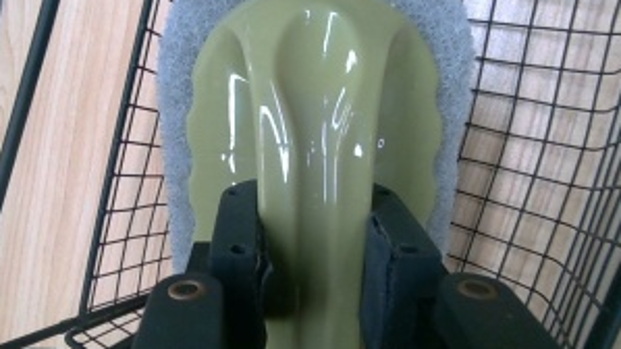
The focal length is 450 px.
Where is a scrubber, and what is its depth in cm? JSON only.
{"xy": [316, 59], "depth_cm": 8.4}
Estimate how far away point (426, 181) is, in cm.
10.9
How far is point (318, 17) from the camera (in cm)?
8.3
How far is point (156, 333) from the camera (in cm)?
6.2
